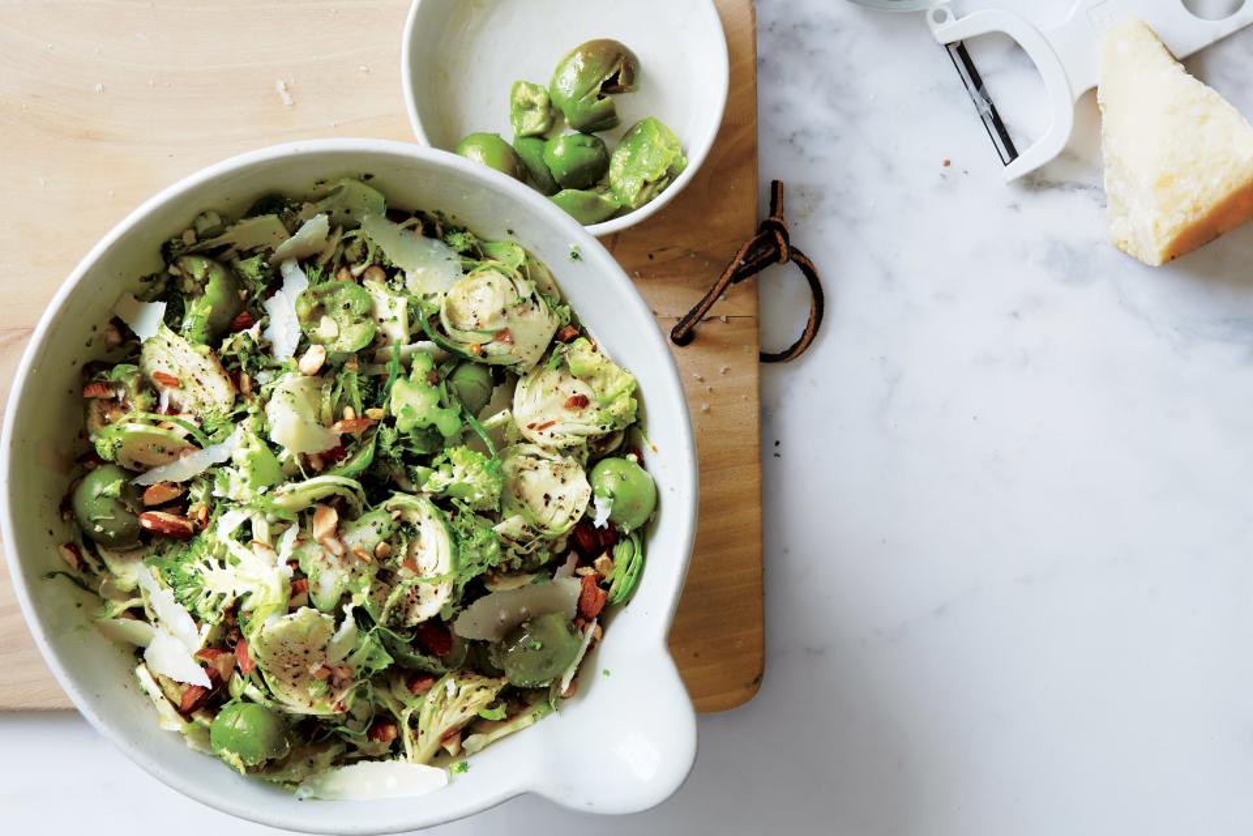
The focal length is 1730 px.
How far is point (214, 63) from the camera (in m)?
0.667
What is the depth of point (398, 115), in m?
0.675
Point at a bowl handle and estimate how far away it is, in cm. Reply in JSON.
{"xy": [624, 742], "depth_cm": 56.3}
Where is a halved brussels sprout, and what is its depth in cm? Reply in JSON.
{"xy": [417, 563], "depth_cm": 59.0}
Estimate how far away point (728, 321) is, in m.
0.680
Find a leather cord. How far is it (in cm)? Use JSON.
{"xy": [753, 265], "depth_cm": 67.8}
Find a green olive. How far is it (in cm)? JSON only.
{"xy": [538, 651], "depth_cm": 58.9}
